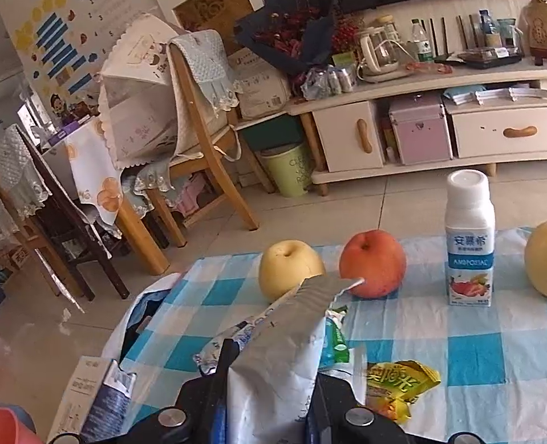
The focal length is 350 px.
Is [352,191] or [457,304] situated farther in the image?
[352,191]

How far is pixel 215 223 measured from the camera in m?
1.875

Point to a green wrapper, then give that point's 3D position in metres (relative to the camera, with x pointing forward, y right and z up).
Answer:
[335,341], at (0.307, 0.057, -0.109)

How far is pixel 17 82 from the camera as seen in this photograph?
394.1 centimetres

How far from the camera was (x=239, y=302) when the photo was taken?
0.484 metres

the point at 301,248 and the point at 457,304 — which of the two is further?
the point at 301,248

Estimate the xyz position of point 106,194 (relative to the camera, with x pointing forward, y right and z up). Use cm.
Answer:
(142.0, -72.9, 13.5)

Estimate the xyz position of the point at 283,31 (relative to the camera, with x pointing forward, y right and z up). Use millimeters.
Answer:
(1366, 45, 835)

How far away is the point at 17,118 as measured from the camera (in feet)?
14.663

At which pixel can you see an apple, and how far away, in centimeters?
(373,264), 36.9 centimeters

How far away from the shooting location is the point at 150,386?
400 mm

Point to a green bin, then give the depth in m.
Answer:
[286,167], 1.703 m

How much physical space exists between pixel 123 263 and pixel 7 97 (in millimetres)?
4522

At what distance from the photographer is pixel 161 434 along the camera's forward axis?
66 mm

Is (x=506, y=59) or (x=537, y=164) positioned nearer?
(x=506, y=59)

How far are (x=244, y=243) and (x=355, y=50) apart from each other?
1015mm

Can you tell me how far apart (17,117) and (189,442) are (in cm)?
632.7

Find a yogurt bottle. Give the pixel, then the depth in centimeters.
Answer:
[470, 249], 29.3 centimeters

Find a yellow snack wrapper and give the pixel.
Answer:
[400, 386]

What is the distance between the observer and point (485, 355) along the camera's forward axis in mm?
273

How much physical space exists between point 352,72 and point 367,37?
17.2 centimetres

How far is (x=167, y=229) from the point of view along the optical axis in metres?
1.892

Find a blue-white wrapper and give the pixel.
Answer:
[213, 354]
